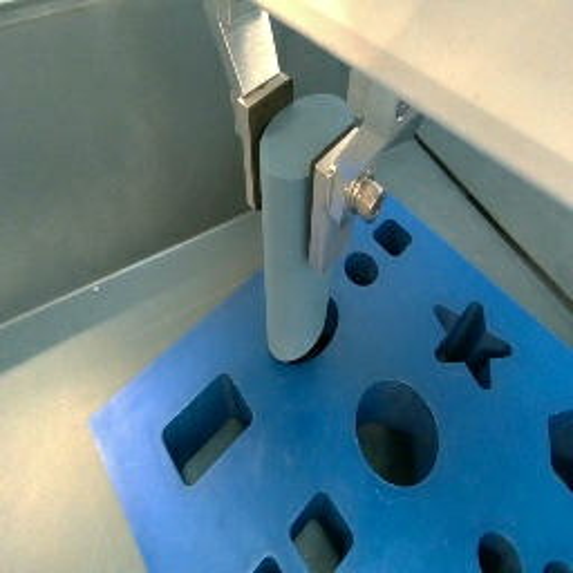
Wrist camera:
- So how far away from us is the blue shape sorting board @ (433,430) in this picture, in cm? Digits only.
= 18.6
